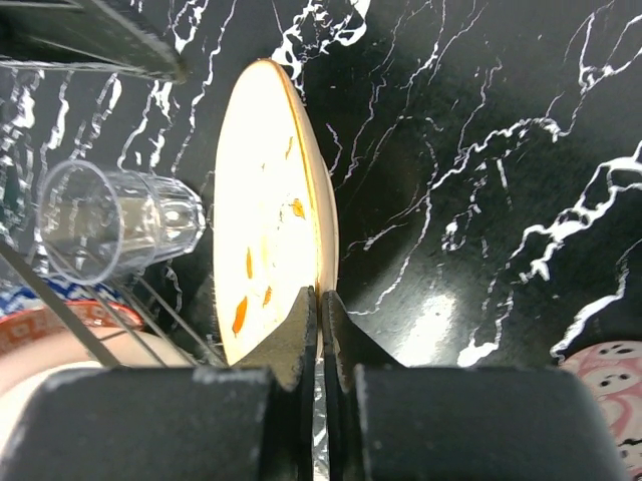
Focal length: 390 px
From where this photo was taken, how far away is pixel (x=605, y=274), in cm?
22.4 centimetres
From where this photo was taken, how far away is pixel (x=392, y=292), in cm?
27.4 centimetres
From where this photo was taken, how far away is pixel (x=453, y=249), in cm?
25.5 centimetres
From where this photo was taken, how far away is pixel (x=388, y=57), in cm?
25.9 centimetres
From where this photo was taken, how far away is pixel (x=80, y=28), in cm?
13.6 centimetres
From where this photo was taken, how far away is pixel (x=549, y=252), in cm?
23.4 centimetres
